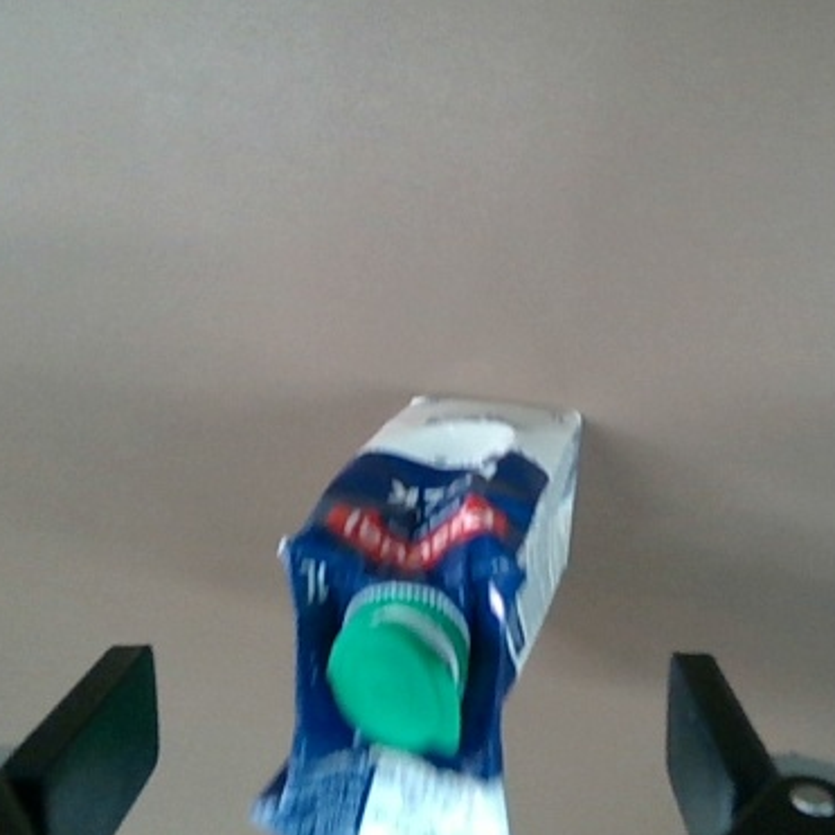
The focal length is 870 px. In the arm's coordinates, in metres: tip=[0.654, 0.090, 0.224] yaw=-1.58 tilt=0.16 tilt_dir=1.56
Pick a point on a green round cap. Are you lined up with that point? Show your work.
Green round cap: pixel (399, 647)
Spot straight below the gripper: (454, 601)
Gap right in the picture ≈ -0.010 m
Gap up in the picture ≈ -0.005 m
Picture right, in the arm's axes = (cos(yaw), sin(yaw)) = (cos(-1.58), sin(-1.58)) = (-0.009, -1.000)
Picture up, in the arm's axes = (-sin(yaw), cos(yaw)) = (1.000, -0.009)
Move = gap right * picture right + gap up * picture up = -0.010 * (-0.009, -1.000) + (-0.005) * (1.000, -0.009) = (-0.005, 0.010) m
Target = tip + move = (0.654, 0.090) + (-0.005, 0.010) = (0.649, 0.100) m
Length of the move = sqrt((-0.005)^2 + 0.010^2) = 0.011 m
Lined up (within 0.02 m)? 0.011 < 0.02, so yes
